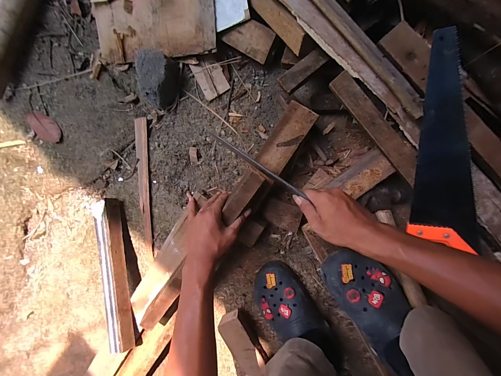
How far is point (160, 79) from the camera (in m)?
0.516
